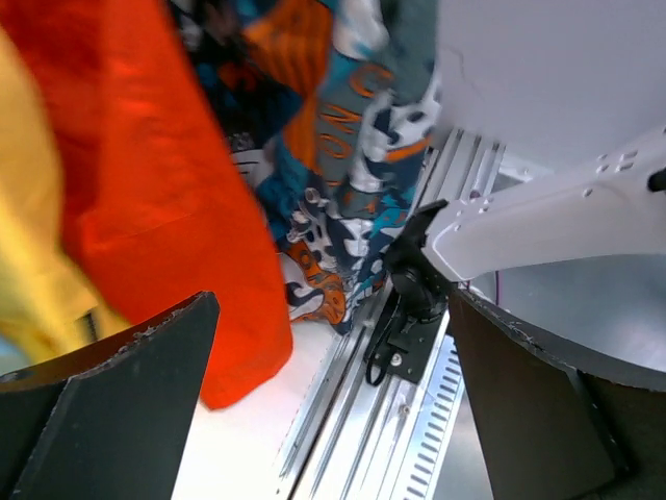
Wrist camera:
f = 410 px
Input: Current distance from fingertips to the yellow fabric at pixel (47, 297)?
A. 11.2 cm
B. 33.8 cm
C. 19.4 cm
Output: C
